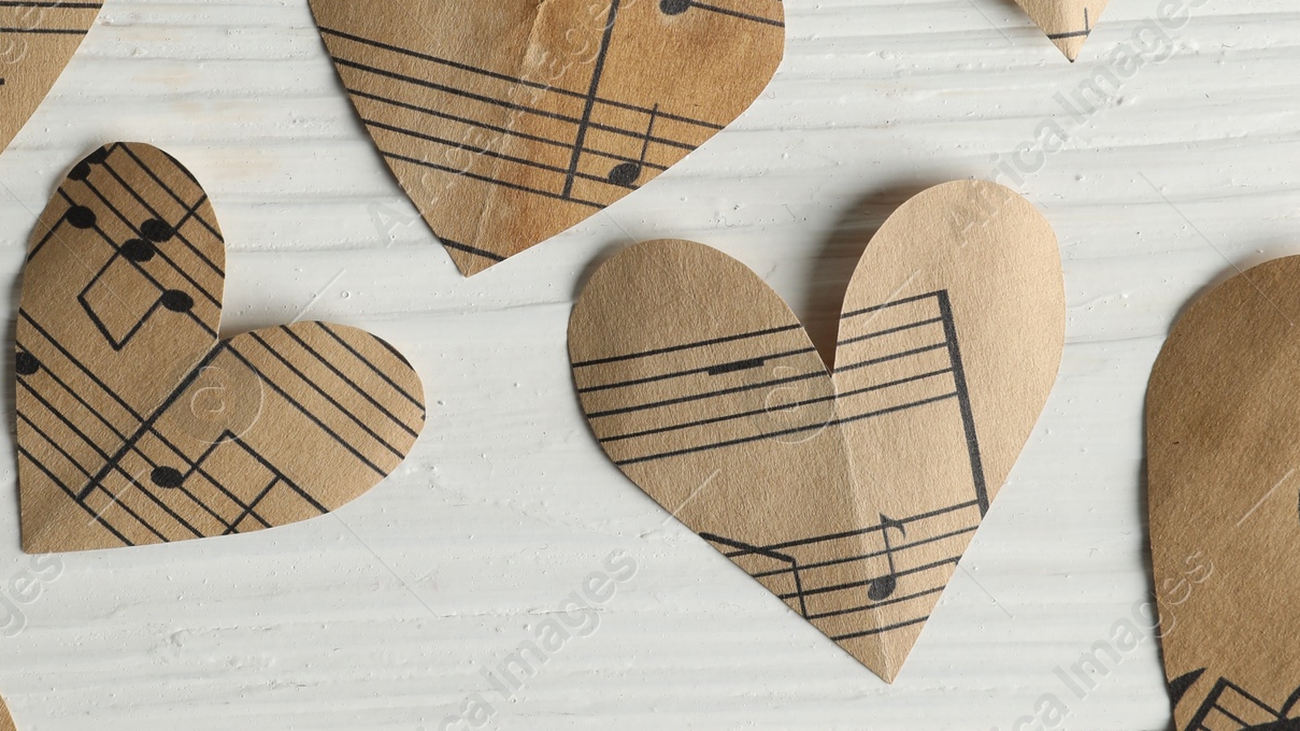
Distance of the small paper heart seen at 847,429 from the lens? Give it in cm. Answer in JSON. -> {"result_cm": 22.5}
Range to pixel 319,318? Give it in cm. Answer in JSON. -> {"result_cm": 22.6}
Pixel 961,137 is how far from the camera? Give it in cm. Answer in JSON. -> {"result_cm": 22.9}
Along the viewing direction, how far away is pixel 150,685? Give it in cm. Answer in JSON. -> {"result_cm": 22.7}
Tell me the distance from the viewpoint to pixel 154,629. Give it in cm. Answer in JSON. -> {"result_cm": 22.7}
